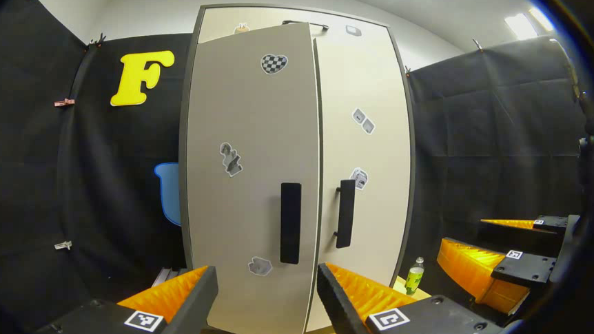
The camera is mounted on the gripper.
What depth does the camera see the surface at (351, 285) at in inches? A rough figure will do. Answer: 4 in
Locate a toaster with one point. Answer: This image doesn't seem to have a toaster in it.
Does the photo show a green bottle? Write 1 for yes and 0 for no. Answer: 1
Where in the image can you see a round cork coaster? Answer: I can't tell, because I don't see any round cork coaster.
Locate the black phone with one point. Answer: The camera can't see the black phone from here.
Is the surface at (355, 284) further away from the camera than the surface at (123, 79)? Write 1 for yes and 0 for no. Answer: 0
